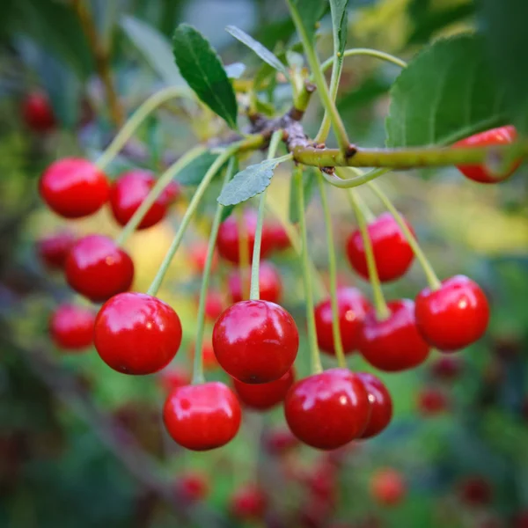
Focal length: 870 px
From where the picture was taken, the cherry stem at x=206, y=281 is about 180 millimetres away.
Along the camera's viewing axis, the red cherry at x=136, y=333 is 170 millimetres out.
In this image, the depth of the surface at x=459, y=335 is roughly 182 millimetres.
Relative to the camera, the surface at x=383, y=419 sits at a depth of 189 millimetres.
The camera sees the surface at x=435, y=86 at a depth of 150 millimetres.
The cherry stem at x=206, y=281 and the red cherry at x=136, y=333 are 19 millimetres apart.
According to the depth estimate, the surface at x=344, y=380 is 178 millimetres from the camera.
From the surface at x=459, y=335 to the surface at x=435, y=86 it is 57 millimetres.
